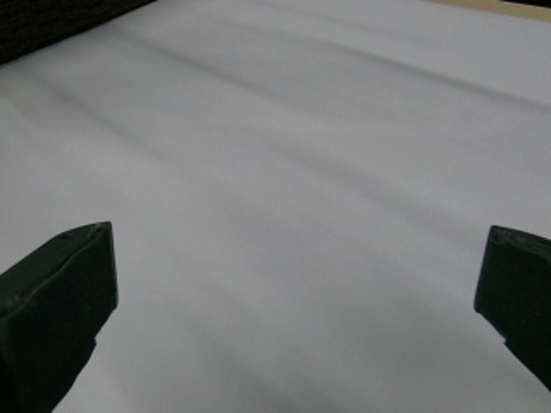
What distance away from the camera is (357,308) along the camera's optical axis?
0.165 meters

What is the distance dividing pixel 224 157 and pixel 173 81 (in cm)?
11.6

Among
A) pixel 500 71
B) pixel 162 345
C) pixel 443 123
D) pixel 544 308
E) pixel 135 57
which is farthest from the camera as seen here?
pixel 135 57

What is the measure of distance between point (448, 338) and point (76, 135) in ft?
0.877

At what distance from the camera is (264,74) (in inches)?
12.21

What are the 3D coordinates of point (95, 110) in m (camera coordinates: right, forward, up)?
(-0.142, 0.289, 0.076)

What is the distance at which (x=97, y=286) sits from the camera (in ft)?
0.265

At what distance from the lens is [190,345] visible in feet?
0.516

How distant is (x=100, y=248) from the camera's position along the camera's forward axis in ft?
0.270

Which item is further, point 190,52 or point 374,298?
point 190,52

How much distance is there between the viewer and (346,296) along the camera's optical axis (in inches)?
6.66

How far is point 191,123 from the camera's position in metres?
0.269

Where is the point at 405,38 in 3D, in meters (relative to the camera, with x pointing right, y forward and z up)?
(0.116, 0.339, 0.150)

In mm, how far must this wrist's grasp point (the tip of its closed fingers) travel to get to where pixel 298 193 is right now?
104

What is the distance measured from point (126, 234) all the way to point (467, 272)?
0.564ft

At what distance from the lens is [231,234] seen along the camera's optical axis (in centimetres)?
19.7

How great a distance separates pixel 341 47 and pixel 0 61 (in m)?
0.329

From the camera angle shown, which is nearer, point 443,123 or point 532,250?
point 532,250

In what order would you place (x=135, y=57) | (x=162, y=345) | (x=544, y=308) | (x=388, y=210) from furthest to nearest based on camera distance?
1. (x=135, y=57)
2. (x=388, y=210)
3. (x=162, y=345)
4. (x=544, y=308)

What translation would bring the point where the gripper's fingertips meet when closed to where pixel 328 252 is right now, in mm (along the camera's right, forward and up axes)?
(22, 74, -16)

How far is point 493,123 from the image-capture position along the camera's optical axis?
9.78 inches

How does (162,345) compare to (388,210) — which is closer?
(162,345)

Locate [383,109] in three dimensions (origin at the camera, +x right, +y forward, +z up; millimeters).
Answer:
(76, 267, 69)

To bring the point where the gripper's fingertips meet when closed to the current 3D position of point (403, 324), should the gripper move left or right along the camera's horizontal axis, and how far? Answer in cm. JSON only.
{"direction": "right", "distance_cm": 5.0}

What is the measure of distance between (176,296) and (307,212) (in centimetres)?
8.1

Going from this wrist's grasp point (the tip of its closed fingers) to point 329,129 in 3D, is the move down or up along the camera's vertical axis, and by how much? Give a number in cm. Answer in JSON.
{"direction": "up", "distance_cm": 5.8}

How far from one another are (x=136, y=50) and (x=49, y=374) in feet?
1.175
